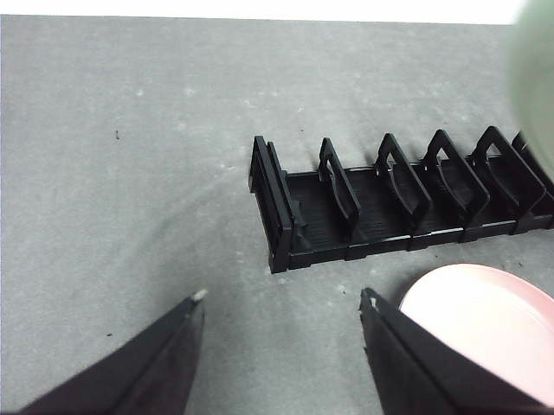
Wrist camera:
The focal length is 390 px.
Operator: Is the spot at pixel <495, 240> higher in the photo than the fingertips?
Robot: Yes
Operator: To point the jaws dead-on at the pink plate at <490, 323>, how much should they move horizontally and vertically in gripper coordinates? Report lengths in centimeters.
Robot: Right: 20.6 cm, down: 17.6 cm
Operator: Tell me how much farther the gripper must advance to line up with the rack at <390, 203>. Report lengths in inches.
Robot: 12.8 in
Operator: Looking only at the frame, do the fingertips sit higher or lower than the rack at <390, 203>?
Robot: Lower
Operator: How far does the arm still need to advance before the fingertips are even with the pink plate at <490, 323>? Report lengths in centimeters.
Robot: 22.5 cm
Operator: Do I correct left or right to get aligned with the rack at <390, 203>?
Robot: Right
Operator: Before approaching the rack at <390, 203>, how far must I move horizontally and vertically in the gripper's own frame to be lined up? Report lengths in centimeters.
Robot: Right: 12.3 cm, down: 8.4 cm
